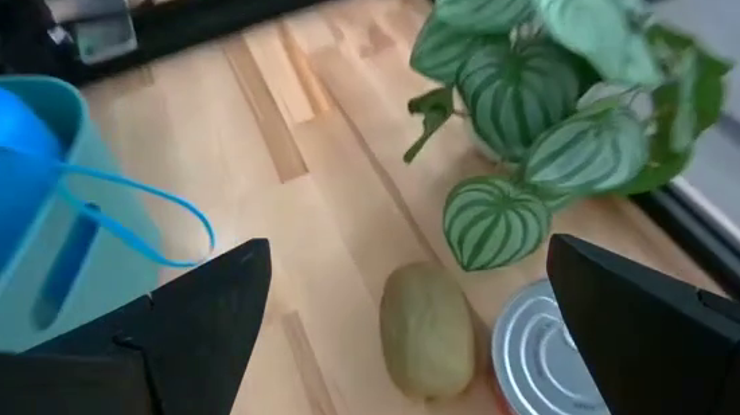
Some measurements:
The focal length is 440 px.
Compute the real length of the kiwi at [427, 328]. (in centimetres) 6.7
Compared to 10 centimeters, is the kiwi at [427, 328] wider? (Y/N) N
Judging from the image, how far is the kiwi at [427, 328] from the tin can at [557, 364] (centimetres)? 6.6
